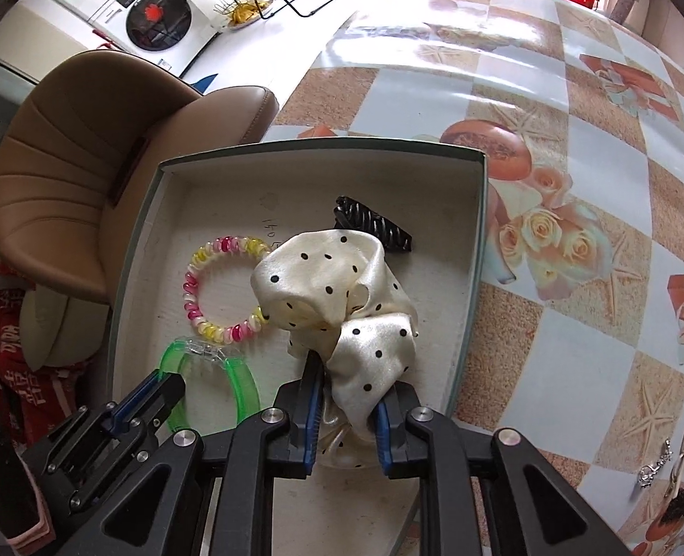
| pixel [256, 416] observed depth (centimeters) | 7.6 |
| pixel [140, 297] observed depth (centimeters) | 17.2 |
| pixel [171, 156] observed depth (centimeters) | 42.4 |
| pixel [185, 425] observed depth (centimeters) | 15.3 |
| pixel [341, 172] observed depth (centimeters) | 13.6 |
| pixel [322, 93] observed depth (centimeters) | 17.7 |
